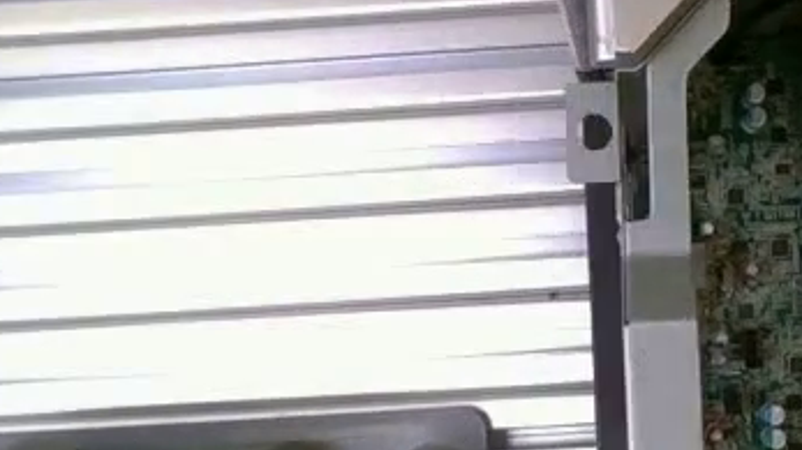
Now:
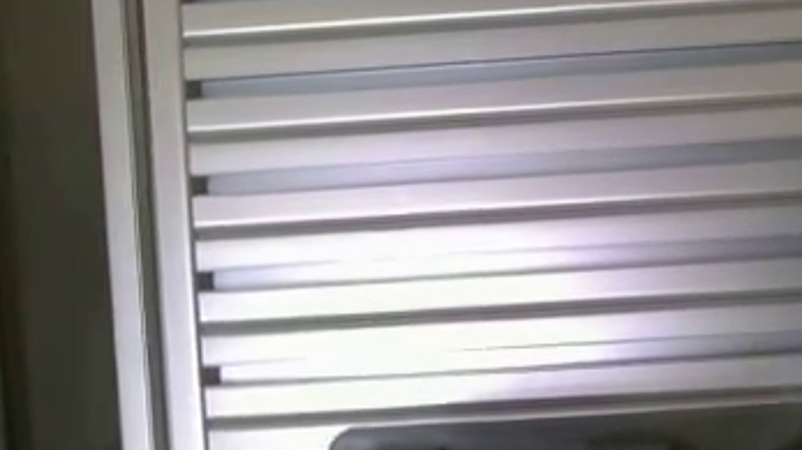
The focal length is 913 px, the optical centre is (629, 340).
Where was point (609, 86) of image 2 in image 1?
[241, 96]
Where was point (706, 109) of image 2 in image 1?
[335, 118]
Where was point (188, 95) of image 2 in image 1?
out of view
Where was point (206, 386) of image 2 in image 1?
out of view
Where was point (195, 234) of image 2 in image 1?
out of view
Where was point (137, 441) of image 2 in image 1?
out of view
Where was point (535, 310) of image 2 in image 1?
[170, 316]
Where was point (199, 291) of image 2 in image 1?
out of view
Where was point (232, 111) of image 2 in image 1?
out of view
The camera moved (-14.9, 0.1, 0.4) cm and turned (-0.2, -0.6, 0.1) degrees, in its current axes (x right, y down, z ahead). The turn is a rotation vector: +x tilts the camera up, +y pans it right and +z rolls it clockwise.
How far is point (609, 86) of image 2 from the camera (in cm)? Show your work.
Same point in image 1: (241, 96)
Lens distortion: small
Corrected for the turn = (241, 96) rotated by (0.2, 0.6, -0.1) degrees = (251, 94)
Parallax in x = 251 - 609 = -358 px
Pixels from centre = 251 - 629 = -378 px
Depth = (focal length · move right - pixels from centre · move ahead) / parallax = (913 · (-14.9) - (-378) · 0.4) / (-358) = (-13603.7 - (-151.2)) / (-358) = -13452.5 / (-358) = 37.6 cm
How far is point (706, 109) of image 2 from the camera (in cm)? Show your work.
Same point in image 1: (335, 118)
Lens distortion: small
Corrected for the turn = (335, 118) rotated by (0.2, 0.6, -0.1) degrees = (345, 116)
Parallax in x = 345 - 706 = -361 px
Pixels from centre = 345 - 629 = -284 px
Depth = (focal length · move right - pixels from centre · move ahead) / parallax = (913 · (-14.9) - (-284) · 0.4) / (-361) = (-13603.7 - (-113.6)) / (-361) = -13490.1 / (-361) = 37.4 cm
